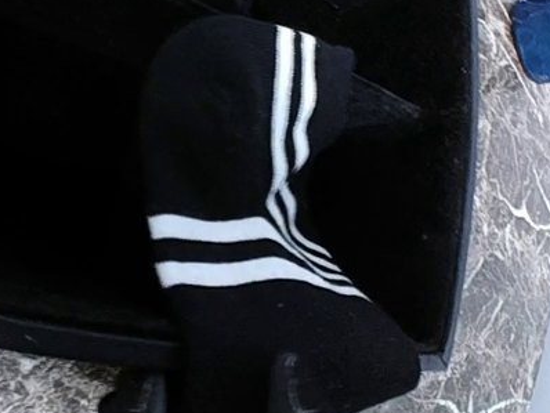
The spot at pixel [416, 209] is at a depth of 15.5 centimetres.
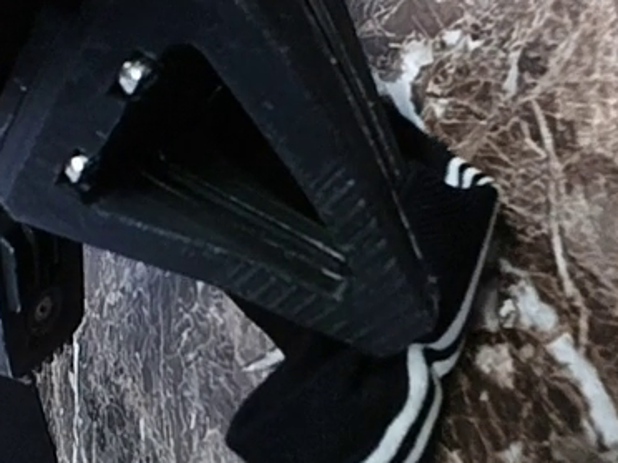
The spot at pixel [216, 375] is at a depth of 18.6 centimetres.
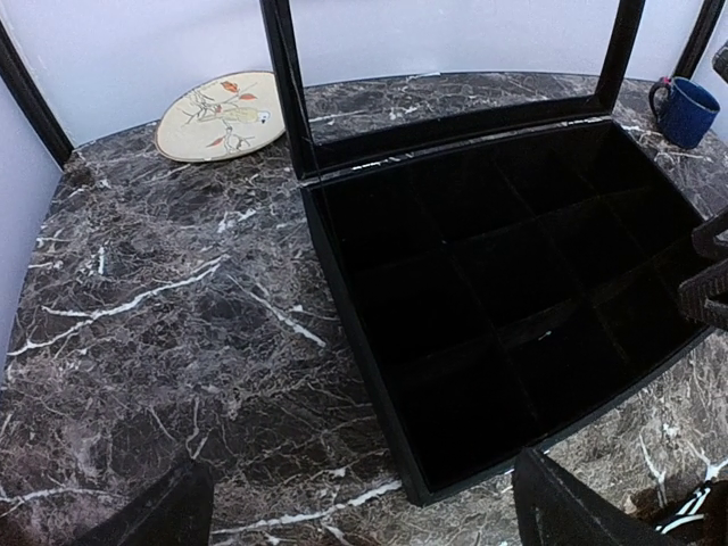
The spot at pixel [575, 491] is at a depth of 6.5 centimetres.
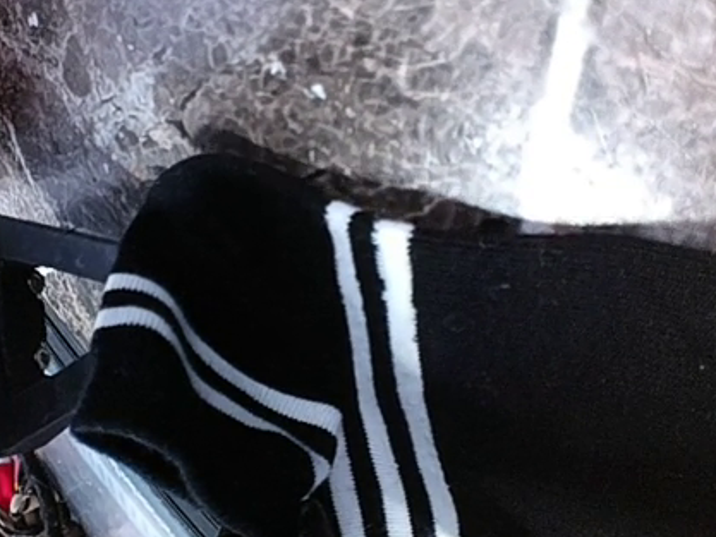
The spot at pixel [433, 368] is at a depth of 7.8 centimetres.
